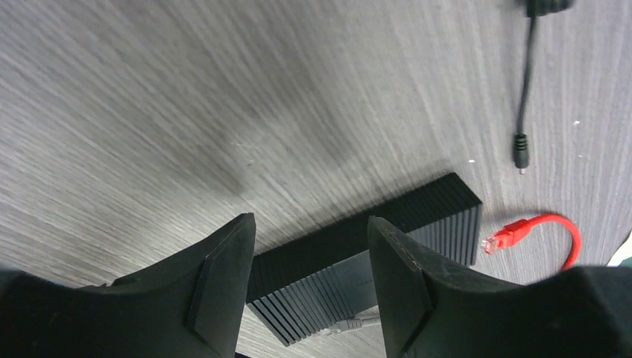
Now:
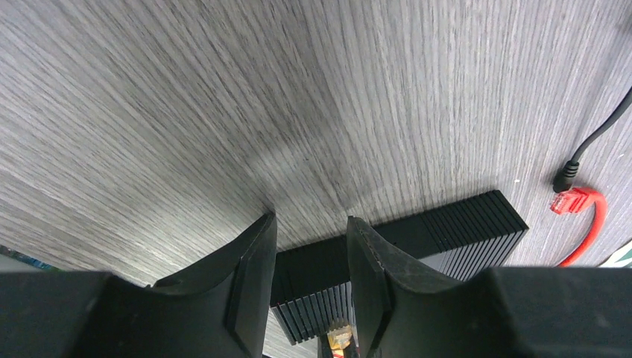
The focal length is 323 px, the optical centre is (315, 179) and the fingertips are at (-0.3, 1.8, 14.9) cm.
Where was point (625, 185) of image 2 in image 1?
[600, 152]
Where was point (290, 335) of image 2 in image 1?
[279, 335]
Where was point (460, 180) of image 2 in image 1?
[409, 167]
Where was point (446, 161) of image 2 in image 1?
[385, 150]
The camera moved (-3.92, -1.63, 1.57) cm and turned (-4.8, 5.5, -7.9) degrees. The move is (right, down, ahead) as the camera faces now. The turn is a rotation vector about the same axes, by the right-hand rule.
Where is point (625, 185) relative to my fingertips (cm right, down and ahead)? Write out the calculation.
Same point in image 1: (600, 152)
Lens distortion: small
Corrected for the turn = (600, 152) rotated by (4.8, -5.5, 7.9) degrees = (553, 162)
Shift in x = 553 − 625 = -72 px
Pixels from centre = 553 − 315 = 238 px
Depth = (focal length × move right − pixels from centre × move ahead) ÷ shift = (323 × (-3.92) − 238 × 1.57) ÷ (-72) = (-1266.16 − 373.66) ÷ (-72) = -1639.82 ÷ (-72) = 22.8 cm
Right of the camera ≈ 22.2 cm
Down from the camera ≈ 0.4 cm
Offset = (right, down, depth) − fingertips = (22.2, 0.4, 22.8) − (-0.3, 1.8, 14.9) = (22.5, -1.4, 7.9) cm
Would the fingertips close on that exact spot? no
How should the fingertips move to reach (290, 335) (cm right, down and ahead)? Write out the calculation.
Same point in image 1: (279, 335)
Lens distortion: small
Corrected for the turn = (279, 335) rotated by (4.8, -5.5, 7.9) degrees = (230, 297)
Shift in x = 230 − 290 = -60 px
Pixels from centre = 230 − 315 = -85 px
Depth = (focal length × move right − pixels from centre × move ahead) ÷ shift = (323 × (-3.92) − (-85) × 1.57) ÷ (-60) = (-1266.16 − (-133.45)) ÷ (-60) = -1132.71 ÷ (-60) = 18.9 cm
Right of the camera = (x − centre x) × depth ÷ focal length = (290 − 315) × 18.9 ÷ 323 = -1.5 cm
Down from the camera = (y − centre y) × depth ÷ focal length = (335 − 179) × 18.9 ÷ 323 = 9.1 cm
Offset = (right, down, depth) − fingertips = (-1.5, 9.1, 18.9) − (-0.3, 1.8, 14.9) = (-1.2, 7.3, 4.0) cm
Would the fingertips close on that exact spot? no
